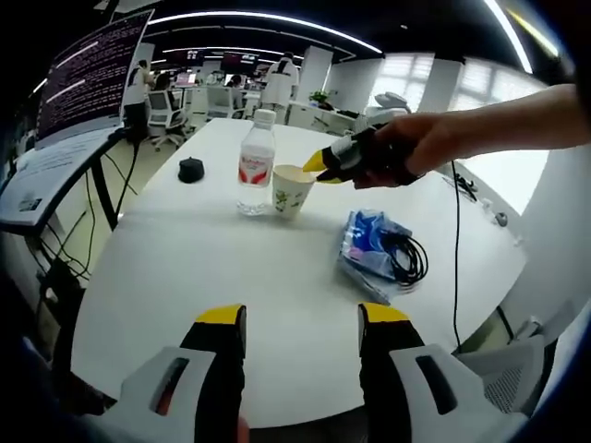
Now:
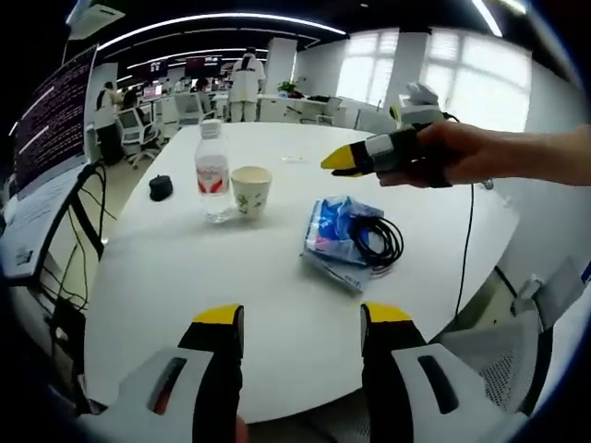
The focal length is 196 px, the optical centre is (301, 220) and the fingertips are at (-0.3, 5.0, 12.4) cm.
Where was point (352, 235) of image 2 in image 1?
[385, 249]
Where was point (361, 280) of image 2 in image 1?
[389, 293]
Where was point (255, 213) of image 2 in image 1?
[291, 213]
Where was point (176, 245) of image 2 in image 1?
[204, 231]
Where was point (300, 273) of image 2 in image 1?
[331, 280]
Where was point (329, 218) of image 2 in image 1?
[362, 229]
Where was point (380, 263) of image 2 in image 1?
[407, 280]
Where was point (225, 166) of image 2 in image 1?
[272, 159]
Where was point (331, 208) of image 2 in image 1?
[364, 220]
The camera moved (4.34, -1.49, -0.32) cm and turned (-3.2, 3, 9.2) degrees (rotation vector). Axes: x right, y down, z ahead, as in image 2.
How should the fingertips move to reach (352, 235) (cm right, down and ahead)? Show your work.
Match in image 1: (385, 249)
Lens distortion: too large to triangulate
Depth by eye ≈ 31.1 cm
Right of the camera ≈ 8.2 cm
Down from the camera ≈ 2.5 cm
Offset = (right, down, depth) − fingertips = (8.2, 2.5, 31.1) − (-0.3, 5.0, 12.4) = (8.5, -2.5, 18.7) cm
Between the fingers? no
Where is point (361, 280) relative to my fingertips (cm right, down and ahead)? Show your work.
Match in image 1: (389, 293)
Lens distortion: too large to triangulate
Depth by eye ≈ 27.3 cm
Right of the camera ≈ 8.9 cm
Down from the camera ≈ 8.9 cm
Offset = (right, down, depth) − fingertips = (8.9, 8.9, 27.3) − (-0.3, 5.0, 12.4) = (9.2, 3.9, 14.9) cm
Between the fingers? no
